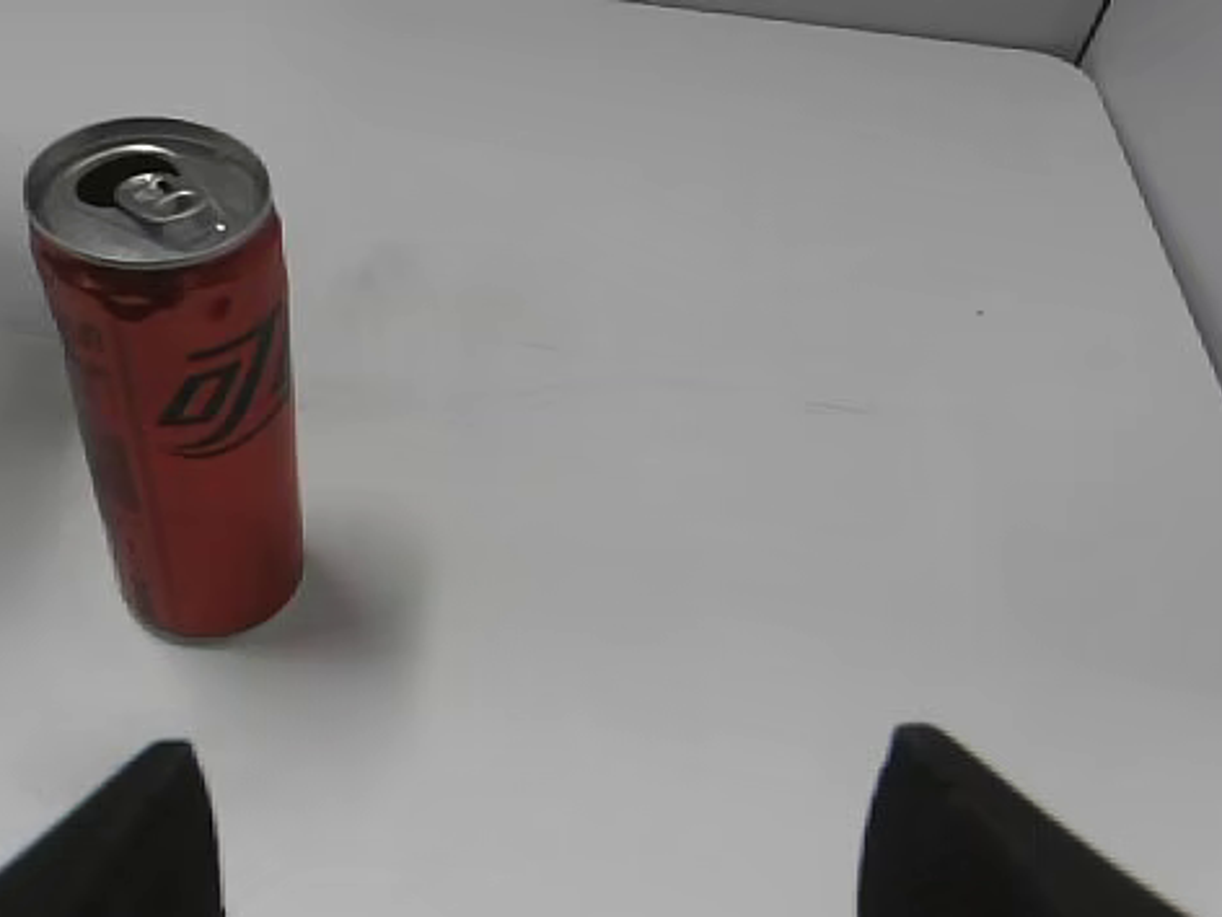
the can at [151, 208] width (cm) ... 5
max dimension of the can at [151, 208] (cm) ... 15
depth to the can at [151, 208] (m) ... 0.28
